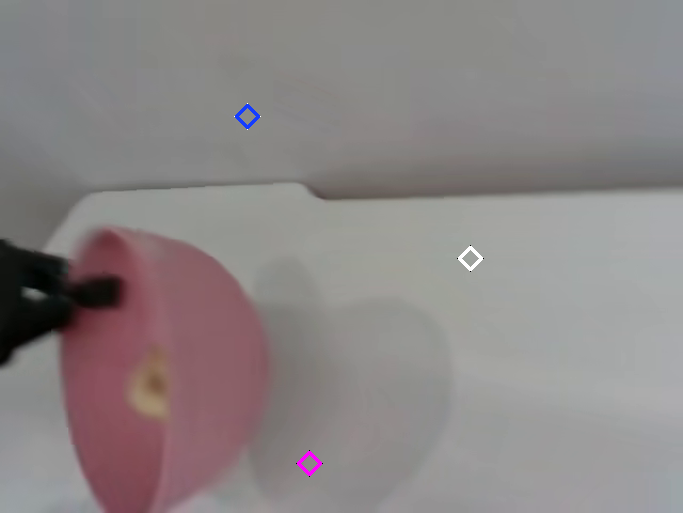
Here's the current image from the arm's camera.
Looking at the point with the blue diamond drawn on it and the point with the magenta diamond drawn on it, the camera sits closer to the point with the magenta diamond drawn on it.
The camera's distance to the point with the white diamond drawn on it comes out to 44.1 centimeters.
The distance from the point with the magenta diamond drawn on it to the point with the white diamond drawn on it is 17.1 centimeters.
